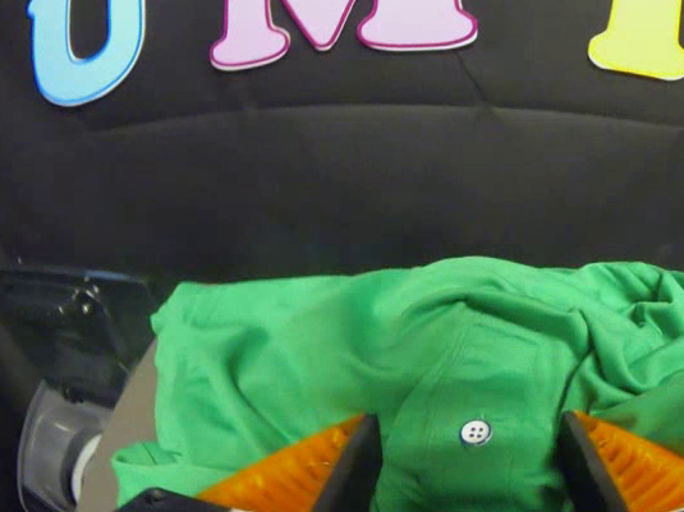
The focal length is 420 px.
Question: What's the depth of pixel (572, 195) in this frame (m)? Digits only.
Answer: 0.534

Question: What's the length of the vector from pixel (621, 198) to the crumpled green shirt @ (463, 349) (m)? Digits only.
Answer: 0.538

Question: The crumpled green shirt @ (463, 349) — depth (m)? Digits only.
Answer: 0.146

